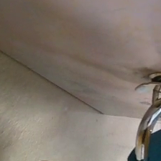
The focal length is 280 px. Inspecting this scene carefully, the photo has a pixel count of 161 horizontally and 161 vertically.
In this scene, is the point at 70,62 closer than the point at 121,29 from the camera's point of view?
No

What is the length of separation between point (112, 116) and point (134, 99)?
4.19 inches

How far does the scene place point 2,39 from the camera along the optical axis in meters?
0.081

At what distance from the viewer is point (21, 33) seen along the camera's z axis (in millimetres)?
72

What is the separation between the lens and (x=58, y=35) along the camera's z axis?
2.66 inches

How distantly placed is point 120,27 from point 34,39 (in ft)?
0.088

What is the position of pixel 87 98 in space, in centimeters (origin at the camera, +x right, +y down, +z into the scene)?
(0.4, 0.9, 14.9)

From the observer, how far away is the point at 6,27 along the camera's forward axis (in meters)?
0.071

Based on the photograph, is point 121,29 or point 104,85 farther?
point 104,85

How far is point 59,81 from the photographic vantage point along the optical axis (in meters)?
0.122

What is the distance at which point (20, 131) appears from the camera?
11.2cm

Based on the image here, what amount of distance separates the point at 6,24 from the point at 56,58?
2.3 centimetres

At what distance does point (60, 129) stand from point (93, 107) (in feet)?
0.146

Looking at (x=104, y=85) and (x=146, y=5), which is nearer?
(x=146, y=5)

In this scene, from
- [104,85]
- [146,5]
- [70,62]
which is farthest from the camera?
[104,85]

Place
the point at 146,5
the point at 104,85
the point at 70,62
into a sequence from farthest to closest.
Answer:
the point at 104,85 > the point at 70,62 > the point at 146,5

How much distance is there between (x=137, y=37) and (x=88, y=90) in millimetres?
73

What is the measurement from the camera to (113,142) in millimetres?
238

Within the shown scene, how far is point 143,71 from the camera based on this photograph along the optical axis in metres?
0.081

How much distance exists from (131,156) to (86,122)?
82 millimetres

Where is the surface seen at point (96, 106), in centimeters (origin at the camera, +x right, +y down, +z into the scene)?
(1.0, 1.5, 17.3)

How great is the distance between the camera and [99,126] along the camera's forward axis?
0.199m

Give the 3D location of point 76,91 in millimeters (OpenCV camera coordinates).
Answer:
(-2, 5, 138)
